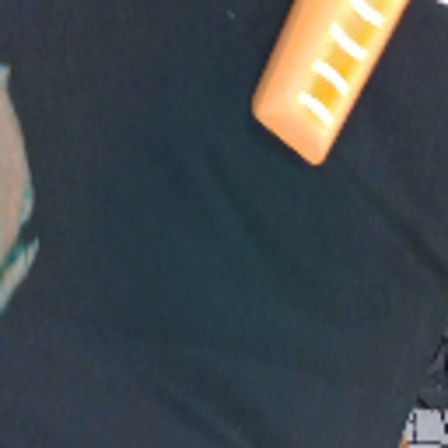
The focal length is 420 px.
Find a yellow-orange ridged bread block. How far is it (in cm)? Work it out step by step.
Position in the image: (327, 50)
Endpoints: (279, 40), (362, 84)
Size in the image = √((362 - 279)² + (84 - 40)²) = 94 px
Actual size ≈ 4.9 cm
Depth = focal length · actual size / size in the image = 420 · 4.9 / 94 = 21.9 cm
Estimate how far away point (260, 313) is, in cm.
30.3
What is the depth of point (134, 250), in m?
0.285
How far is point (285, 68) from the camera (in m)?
0.234
